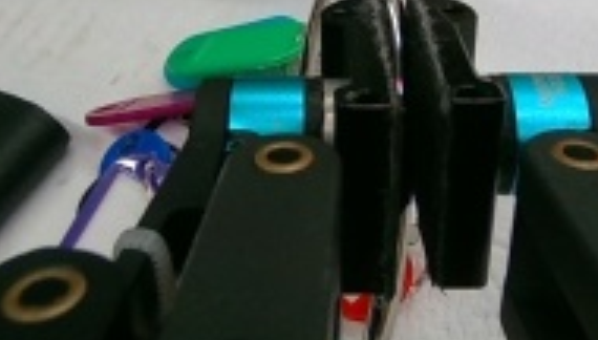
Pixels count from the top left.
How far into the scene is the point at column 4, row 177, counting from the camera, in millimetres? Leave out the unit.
195
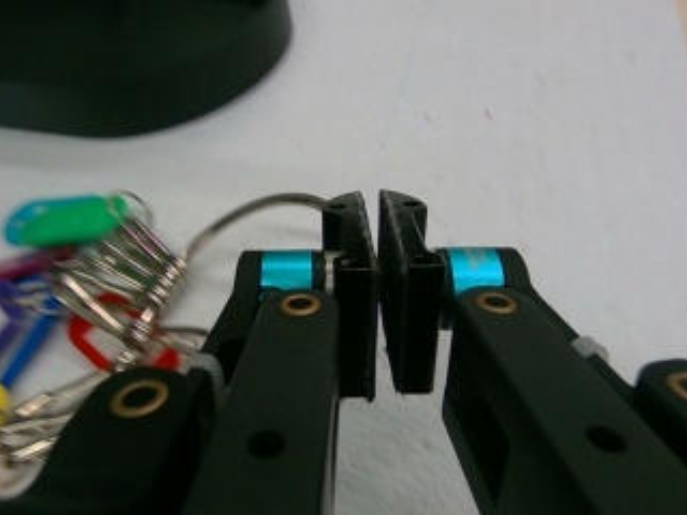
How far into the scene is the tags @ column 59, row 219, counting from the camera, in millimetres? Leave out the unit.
170
